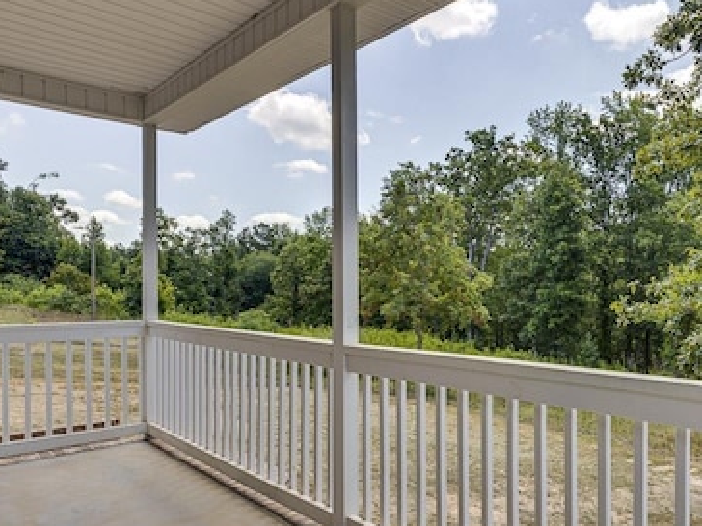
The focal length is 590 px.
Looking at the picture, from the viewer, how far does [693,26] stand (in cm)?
192

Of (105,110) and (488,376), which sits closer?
(488,376)

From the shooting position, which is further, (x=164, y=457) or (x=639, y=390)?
(x=164, y=457)

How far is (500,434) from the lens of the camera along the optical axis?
3324 millimetres

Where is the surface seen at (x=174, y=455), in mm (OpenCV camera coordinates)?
(-1194, 1357, 4285)

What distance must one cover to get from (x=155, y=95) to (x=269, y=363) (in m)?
2.34

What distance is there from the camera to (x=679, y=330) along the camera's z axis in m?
1.88

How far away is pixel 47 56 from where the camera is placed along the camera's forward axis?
4165 millimetres

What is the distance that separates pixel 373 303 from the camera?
3.04 metres

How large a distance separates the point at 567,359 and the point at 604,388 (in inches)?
18.3

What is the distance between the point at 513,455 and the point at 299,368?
150cm

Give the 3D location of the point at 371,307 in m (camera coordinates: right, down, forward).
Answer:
(0.12, 0.23, 3.03)

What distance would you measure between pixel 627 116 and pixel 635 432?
1231 millimetres

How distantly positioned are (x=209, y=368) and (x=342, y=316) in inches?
61.2

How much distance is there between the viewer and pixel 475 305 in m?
2.56

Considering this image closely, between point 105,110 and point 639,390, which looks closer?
point 639,390

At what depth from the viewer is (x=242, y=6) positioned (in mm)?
3265

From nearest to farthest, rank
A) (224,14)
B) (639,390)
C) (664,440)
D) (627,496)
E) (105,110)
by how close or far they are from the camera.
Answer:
(639,390) → (664,440) → (627,496) → (224,14) → (105,110)

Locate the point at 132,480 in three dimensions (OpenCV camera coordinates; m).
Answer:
(-1.30, 1.34, 3.80)

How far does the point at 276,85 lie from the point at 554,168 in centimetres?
219

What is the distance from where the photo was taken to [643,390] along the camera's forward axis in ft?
5.04

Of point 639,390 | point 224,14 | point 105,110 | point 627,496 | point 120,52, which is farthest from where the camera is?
point 105,110

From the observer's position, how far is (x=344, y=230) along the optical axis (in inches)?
109
